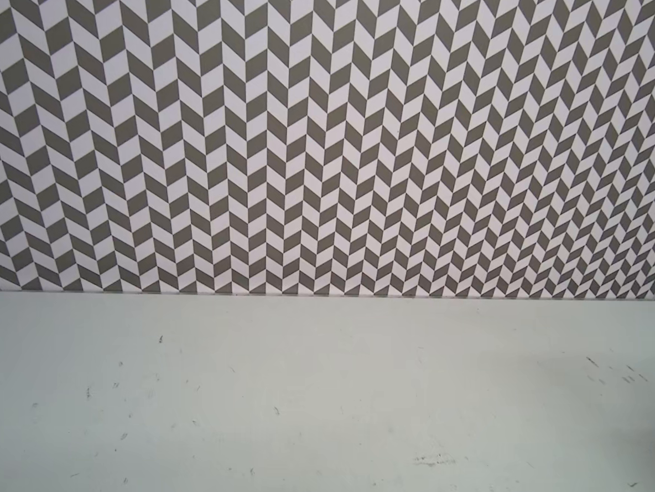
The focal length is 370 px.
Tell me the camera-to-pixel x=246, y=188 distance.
Pixel x=246, y=188 sits 0.51 metres from the camera.

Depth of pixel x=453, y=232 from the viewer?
In this image, the depth of pixel x=453, y=232 is roughly 0.59 metres.

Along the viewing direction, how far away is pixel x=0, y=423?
Pixel x=0, y=423 sits 0.32 metres from the camera.

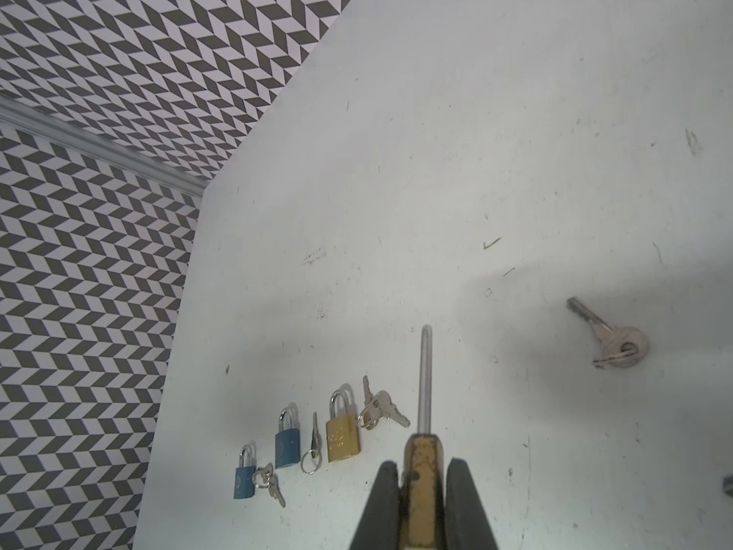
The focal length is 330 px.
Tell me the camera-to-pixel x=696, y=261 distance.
Pixel x=696, y=261 sits 0.09 metres from the camera.

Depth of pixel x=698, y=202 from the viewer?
In this image, the depth of pixel x=698, y=202 is roughly 0.10 metres.

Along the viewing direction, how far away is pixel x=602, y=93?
Pixel x=602, y=93 sits 0.13 metres from the camera.

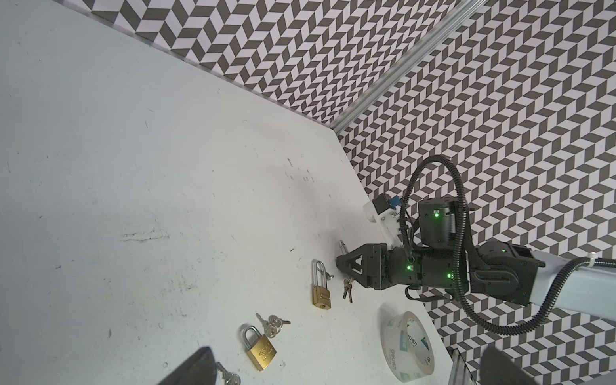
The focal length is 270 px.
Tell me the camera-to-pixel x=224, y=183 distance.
Pixel x=224, y=183 sits 0.39 metres from the camera.

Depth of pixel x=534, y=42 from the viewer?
In this image, the depth of pixel x=534, y=42 is roughly 0.59 metres.

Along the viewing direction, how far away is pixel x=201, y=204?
Pixel x=201, y=204 sits 0.34 metres from the camera.

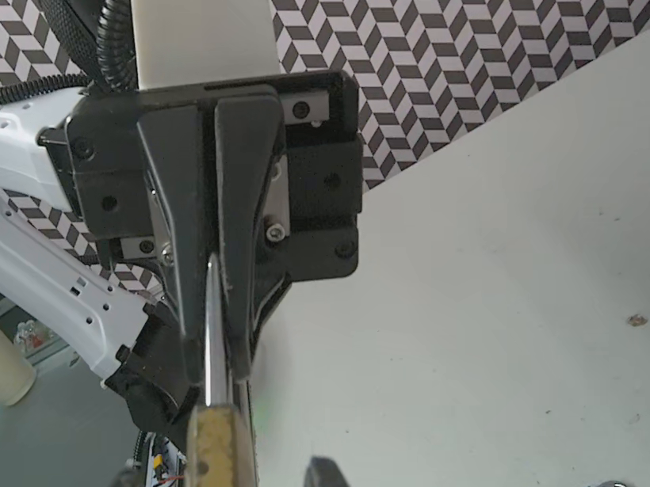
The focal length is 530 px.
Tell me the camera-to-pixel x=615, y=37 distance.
Pixel x=615, y=37 sits 0.77 metres from the camera.

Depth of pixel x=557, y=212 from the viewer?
In this image, the depth of pixel x=557, y=212 is roughly 0.56 metres.

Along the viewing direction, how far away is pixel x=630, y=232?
Pixel x=630, y=232 sits 0.51 metres from the camera.

